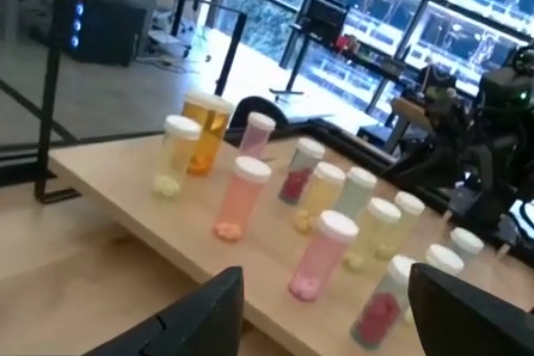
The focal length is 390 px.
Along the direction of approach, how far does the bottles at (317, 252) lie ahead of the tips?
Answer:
5.2 in
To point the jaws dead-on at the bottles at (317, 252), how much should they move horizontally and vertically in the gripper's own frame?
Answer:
right 0.3 in; down 2.1 in
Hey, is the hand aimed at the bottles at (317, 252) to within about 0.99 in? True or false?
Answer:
false
